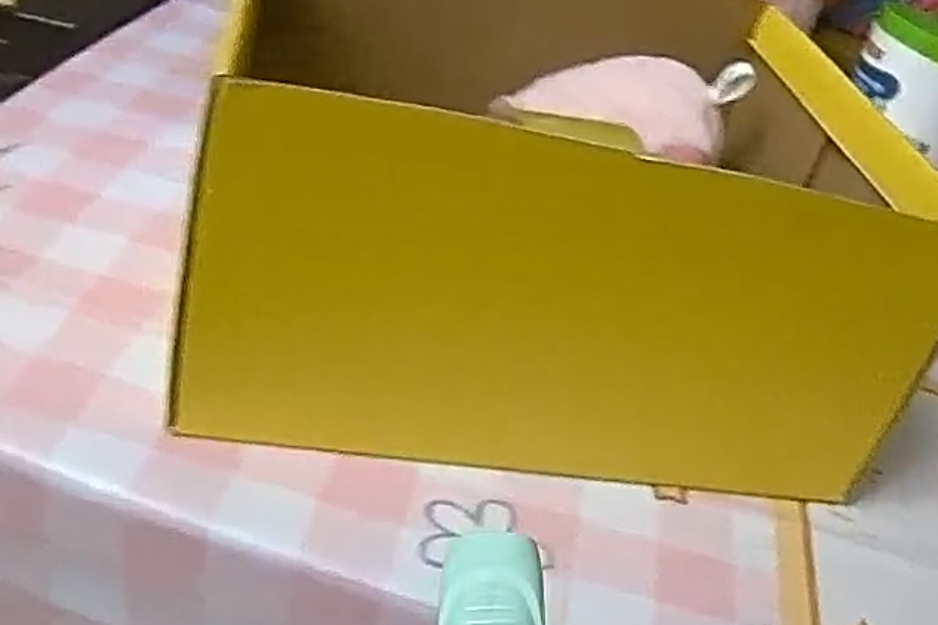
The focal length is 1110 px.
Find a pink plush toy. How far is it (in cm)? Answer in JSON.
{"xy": [657, 97], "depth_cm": 43.7}
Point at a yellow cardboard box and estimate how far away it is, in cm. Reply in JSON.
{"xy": [418, 277], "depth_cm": 30.1}
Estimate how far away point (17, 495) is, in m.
0.308
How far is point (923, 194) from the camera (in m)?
0.355
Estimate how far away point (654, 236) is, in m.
0.301
